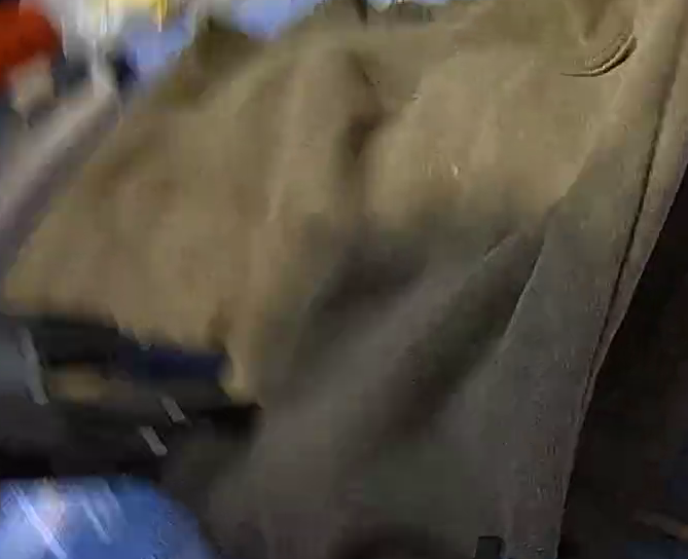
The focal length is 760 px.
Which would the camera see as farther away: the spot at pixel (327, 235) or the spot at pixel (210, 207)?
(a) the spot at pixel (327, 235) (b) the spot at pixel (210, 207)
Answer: b
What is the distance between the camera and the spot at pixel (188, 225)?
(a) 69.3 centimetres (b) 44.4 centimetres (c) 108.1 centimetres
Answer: b
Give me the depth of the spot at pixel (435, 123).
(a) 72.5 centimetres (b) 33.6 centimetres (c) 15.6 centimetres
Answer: b
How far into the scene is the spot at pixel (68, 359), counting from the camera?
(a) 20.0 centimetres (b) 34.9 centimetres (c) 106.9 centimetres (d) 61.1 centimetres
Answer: b
